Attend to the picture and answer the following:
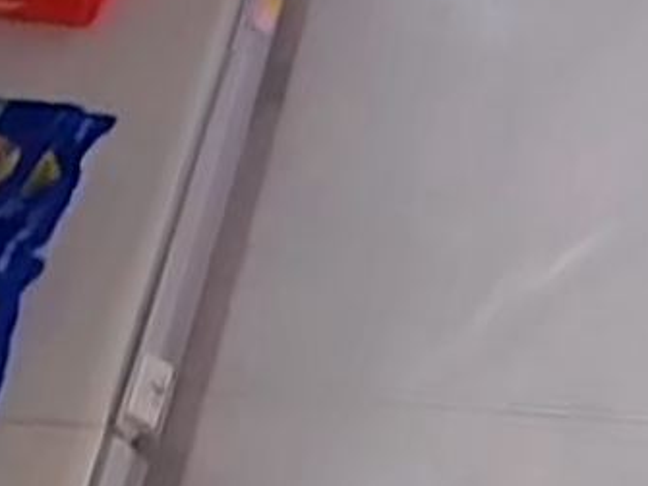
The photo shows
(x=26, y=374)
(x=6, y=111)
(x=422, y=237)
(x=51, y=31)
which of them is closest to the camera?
(x=26, y=374)

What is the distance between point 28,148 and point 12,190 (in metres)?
0.051

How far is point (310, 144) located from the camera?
5.347 feet

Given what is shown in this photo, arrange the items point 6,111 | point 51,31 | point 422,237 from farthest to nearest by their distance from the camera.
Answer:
point 422,237 > point 51,31 > point 6,111

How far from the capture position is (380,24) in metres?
1.785

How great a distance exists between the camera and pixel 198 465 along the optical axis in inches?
50.07

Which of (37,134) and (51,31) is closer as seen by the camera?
(37,134)

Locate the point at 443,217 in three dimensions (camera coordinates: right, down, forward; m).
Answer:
(0.159, -0.033, 1.689)

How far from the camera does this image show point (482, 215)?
174.3 centimetres

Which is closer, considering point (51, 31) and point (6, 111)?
point (6, 111)

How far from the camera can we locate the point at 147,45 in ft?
5.010

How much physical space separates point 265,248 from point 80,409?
1.276 ft

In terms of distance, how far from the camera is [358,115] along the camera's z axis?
1.717 metres

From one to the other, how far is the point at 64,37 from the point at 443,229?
0.525 m

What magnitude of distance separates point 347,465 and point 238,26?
55.2 centimetres

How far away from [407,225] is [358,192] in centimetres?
7.7

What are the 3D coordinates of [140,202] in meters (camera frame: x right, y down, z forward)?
(-0.198, -0.043, 1.436)

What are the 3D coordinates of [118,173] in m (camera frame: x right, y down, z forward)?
(-0.218, -0.073, 1.426)

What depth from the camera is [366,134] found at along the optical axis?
1.746 meters

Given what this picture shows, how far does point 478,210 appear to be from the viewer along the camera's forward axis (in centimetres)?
174.2

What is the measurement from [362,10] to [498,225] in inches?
13.55

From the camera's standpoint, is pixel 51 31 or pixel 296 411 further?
pixel 51 31

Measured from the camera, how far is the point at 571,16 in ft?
6.643
